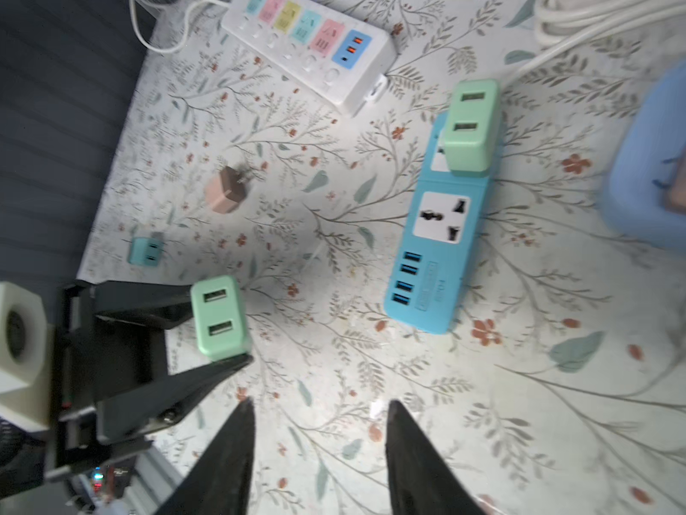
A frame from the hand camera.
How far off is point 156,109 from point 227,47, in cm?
Straight line: 20.1 cm.

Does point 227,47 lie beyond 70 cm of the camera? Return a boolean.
false

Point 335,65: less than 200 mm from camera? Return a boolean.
false

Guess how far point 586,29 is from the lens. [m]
Roughly 0.210 m.

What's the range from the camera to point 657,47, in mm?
Somewhere near 206 mm.

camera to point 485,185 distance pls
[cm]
20.9 cm.

